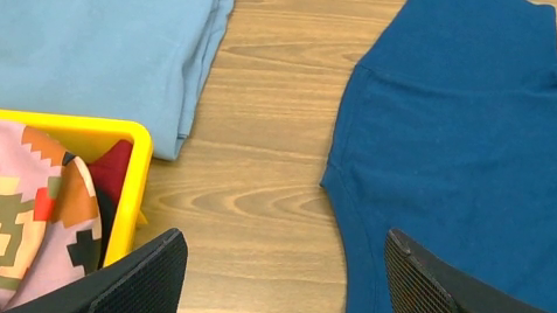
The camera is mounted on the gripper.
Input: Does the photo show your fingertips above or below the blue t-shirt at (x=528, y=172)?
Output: below
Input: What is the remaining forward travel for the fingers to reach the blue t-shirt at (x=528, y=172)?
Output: about 202 millimetres
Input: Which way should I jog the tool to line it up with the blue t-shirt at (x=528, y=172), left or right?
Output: right
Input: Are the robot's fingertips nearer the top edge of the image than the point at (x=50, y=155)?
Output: no
